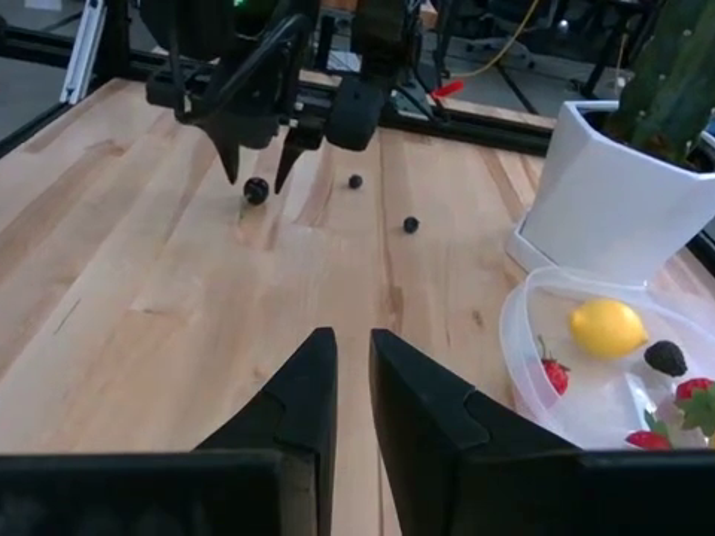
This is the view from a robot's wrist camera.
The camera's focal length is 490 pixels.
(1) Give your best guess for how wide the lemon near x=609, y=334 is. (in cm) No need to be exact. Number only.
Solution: 5
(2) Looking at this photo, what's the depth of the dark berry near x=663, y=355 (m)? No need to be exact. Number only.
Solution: 0.36
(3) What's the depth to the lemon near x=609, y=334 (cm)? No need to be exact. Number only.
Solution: 35
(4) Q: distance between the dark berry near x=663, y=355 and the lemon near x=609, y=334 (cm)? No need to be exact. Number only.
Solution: 5
